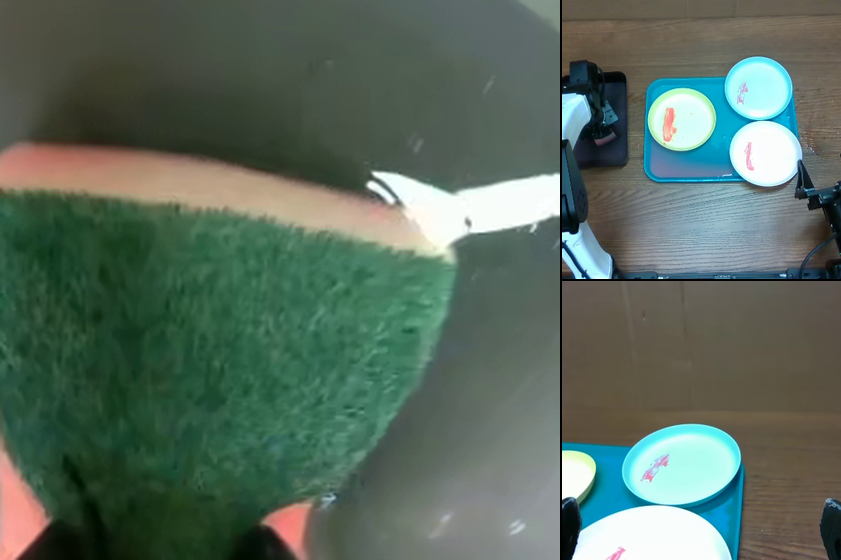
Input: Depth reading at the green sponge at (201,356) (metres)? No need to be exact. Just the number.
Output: 0.07
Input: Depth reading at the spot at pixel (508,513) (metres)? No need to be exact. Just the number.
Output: 0.11
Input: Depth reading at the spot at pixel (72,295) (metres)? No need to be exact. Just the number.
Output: 0.07
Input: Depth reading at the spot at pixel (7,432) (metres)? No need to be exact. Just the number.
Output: 0.08
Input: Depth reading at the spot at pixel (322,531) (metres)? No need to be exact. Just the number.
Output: 0.11
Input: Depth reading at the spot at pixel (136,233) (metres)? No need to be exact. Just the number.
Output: 0.07
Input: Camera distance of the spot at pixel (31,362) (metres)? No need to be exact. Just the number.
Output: 0.08
